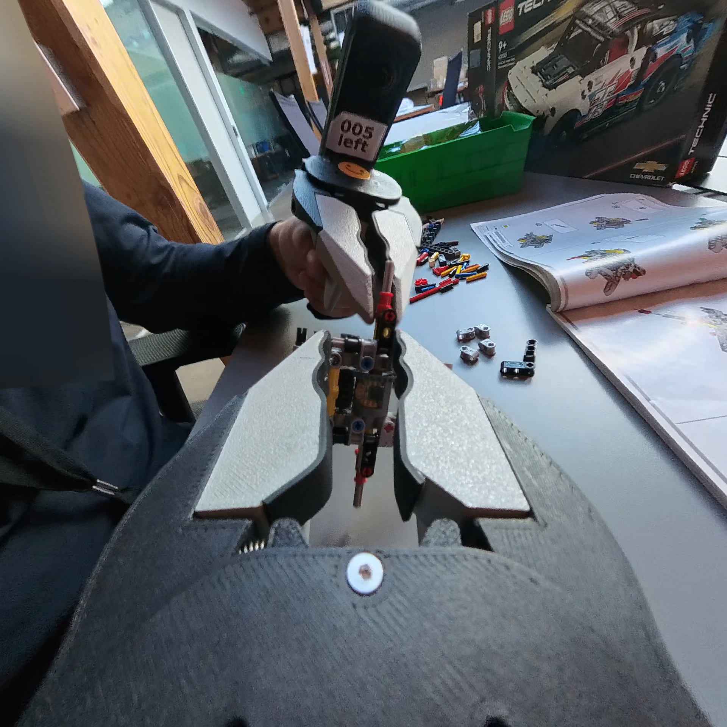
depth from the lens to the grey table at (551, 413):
198 mm.
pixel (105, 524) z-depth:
234 mm.
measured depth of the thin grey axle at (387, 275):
153 mm.
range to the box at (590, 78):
447 mm.
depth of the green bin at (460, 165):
509 mm.
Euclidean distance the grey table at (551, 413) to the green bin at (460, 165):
479 mm.
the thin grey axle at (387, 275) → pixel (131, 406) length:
290 mm.
